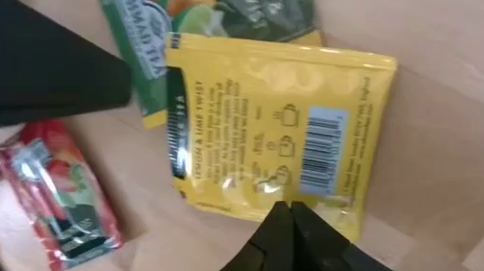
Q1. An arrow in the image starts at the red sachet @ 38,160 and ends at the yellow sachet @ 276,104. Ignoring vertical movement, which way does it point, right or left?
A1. right

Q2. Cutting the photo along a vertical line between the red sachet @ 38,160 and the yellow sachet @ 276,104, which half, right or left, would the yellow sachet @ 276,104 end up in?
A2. right

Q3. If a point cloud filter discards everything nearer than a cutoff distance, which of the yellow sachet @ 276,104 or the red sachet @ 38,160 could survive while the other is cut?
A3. the red sachet

